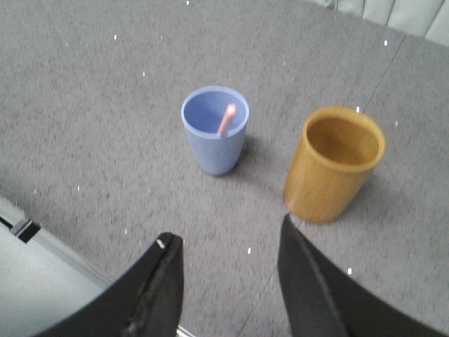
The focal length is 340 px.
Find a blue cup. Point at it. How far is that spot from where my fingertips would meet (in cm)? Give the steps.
Where the fingertips would meet: pixel (231, 255), depth: about 11.7 cm
Blue cup: pixel (217, 152), depth: about 40.5 cm
Ahead = object depth - fingertip depth = 40.5 - 11.7 = 28.8 cm
Right of the fingertips: about -0.8 cm
Down from the fingertips: about -4.1 cm
Distance = sqrt(ahead^2 + right^2 + down^2) = sqrt(28.8^2 + (-0.8)^2 + (-4.1)^2) = 29.1 cm
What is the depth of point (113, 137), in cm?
50.9
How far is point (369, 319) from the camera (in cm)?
6.5
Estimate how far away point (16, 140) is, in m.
0.507
